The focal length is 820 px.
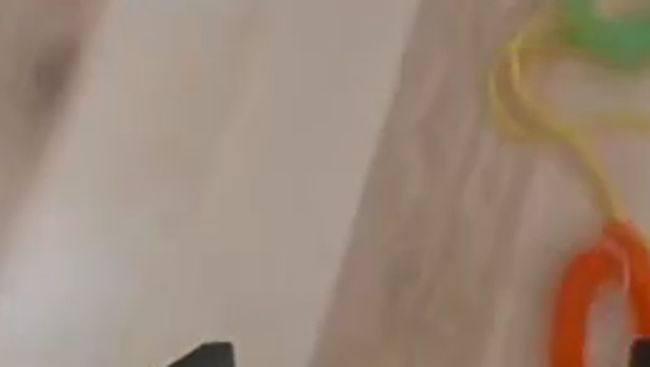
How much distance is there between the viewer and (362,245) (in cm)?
22.9

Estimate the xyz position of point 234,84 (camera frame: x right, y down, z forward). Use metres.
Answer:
(-0.025, -0.028, 0.237)

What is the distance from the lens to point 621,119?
0.801 feet

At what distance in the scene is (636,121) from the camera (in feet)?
0.801

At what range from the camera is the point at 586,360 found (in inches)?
8.78

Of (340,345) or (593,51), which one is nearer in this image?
(340,345)

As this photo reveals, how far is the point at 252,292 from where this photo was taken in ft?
0.733

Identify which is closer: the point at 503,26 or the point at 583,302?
the point at 583,302

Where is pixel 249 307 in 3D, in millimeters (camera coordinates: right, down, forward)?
(-20, 34, 222)

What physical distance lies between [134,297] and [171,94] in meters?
0.058

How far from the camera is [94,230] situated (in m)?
0.224

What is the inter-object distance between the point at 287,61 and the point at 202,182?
0.142 feet

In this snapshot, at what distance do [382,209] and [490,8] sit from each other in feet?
0.236

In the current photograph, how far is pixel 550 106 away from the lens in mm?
243

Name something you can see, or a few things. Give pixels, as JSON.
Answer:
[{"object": "orange band", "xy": [606, 330]}]

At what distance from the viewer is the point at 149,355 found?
21.7 cm

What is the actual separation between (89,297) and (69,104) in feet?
0.179
